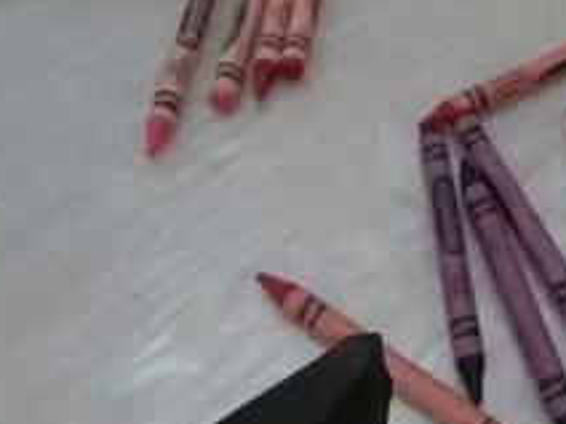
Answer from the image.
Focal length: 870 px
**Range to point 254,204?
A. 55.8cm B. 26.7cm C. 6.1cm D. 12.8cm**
B

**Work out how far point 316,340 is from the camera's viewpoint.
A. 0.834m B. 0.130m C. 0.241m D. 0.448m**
C

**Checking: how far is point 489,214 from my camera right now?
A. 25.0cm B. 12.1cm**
A

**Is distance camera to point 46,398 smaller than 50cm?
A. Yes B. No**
A

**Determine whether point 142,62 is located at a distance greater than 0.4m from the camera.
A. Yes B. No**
B

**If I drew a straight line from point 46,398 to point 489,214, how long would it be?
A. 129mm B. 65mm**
A

